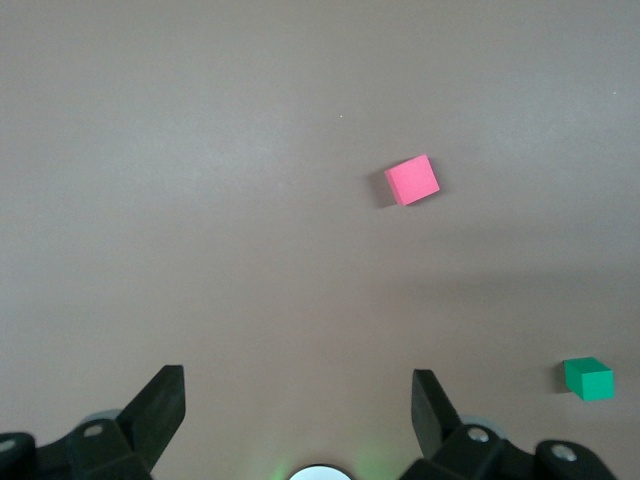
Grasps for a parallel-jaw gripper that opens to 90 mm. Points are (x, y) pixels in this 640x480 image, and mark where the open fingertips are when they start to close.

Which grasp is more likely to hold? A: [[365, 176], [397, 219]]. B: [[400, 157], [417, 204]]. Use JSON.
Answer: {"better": "B", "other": "misses"}

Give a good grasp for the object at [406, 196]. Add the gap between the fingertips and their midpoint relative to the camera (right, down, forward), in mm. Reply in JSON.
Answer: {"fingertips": [[386, 191], [434, 169]], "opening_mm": 83, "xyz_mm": [138, -102, 618]}

